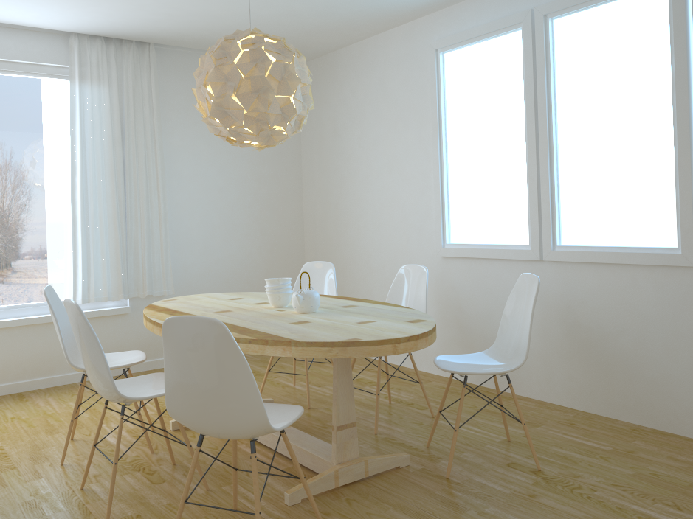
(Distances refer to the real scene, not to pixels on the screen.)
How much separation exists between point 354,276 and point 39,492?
315cm

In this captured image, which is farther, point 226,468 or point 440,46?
point 440,46

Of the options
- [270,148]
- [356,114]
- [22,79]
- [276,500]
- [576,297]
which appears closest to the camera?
[276,500]

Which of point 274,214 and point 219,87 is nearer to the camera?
point 219,87

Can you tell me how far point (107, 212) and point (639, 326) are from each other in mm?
3902

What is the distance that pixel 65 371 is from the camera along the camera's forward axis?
16.8ft

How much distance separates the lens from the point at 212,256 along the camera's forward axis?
19.0ft

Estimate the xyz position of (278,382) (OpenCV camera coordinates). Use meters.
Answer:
(-0.50, 0.91, 4.94)

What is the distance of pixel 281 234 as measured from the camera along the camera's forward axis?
6.20 metres

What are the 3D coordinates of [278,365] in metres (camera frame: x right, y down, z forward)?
(-0.56, 0.87, 5.50)

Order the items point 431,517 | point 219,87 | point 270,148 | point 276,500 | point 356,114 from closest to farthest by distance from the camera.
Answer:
point 431,517
point 276,500
point 219,87
point 356,114
point 270,148

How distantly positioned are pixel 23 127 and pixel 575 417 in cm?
439

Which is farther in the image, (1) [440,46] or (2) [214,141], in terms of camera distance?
(2) [214,141]

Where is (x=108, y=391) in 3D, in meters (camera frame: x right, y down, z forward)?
(-1.01, 0.56, 2.82)

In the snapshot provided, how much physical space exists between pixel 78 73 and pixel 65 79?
18 centimetres

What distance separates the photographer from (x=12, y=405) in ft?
15.0

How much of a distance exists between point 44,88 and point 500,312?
3.82 m

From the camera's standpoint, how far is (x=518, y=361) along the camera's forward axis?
3147 millimetres

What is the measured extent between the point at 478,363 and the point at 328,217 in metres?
2.94

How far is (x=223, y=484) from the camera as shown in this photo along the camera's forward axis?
3.10m

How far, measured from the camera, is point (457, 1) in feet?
14.6

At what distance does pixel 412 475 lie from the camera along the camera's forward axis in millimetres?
3107

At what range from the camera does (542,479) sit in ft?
9.85
